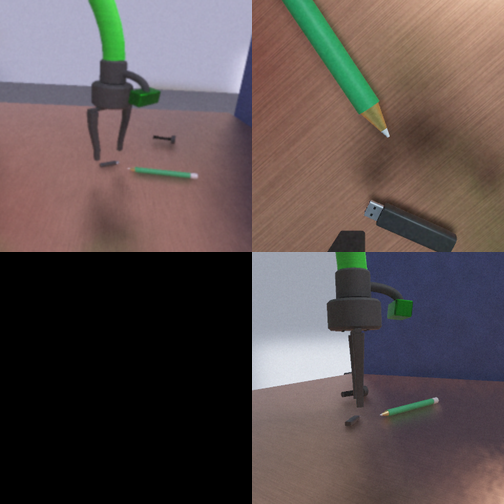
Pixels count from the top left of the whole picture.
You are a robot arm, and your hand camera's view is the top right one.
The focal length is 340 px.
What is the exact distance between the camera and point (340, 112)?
157 millimetres

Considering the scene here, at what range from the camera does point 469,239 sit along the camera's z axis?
16.2 cm

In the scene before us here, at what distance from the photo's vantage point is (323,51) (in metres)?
0.14

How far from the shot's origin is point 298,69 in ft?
0.51
